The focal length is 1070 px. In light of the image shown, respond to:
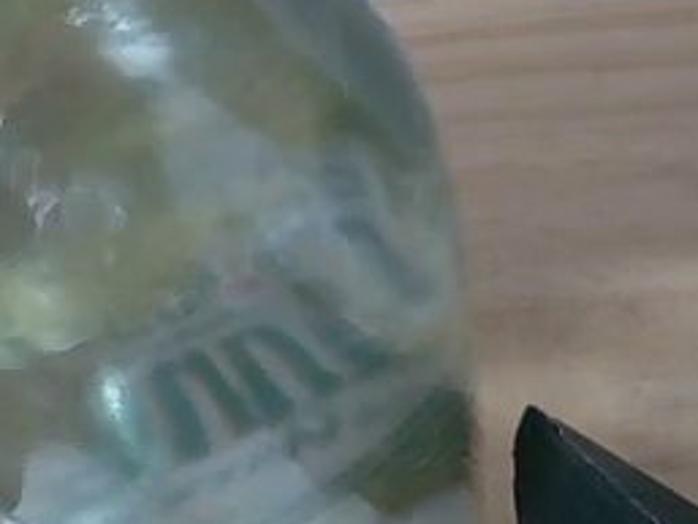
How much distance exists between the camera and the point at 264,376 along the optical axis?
100 millimetres

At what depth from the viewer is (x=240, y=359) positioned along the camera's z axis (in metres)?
0.098

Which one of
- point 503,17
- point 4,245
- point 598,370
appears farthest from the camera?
point 503,17

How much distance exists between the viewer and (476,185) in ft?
0.804

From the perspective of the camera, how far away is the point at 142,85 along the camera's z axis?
9.2 cm

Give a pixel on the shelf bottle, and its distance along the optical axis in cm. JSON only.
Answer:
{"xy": [161, 289], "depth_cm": 9.3}

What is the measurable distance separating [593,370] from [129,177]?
0.141 m

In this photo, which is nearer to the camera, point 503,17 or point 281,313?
point 281,313

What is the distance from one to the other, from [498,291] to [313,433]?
0.127 metres

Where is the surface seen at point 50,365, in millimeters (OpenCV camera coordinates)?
(-26, 9, 92)

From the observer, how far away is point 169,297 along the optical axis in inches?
3.68

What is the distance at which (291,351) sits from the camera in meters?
0.101

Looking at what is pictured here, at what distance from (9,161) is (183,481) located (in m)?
0.034

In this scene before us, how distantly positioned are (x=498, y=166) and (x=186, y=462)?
162 millimetres

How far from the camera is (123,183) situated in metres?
0.091

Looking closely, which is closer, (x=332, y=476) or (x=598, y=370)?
(x=332, y=476)

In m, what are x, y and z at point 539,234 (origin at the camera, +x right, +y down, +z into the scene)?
(0.040, -0.006, 0.234)

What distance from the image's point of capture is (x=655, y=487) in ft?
0.378
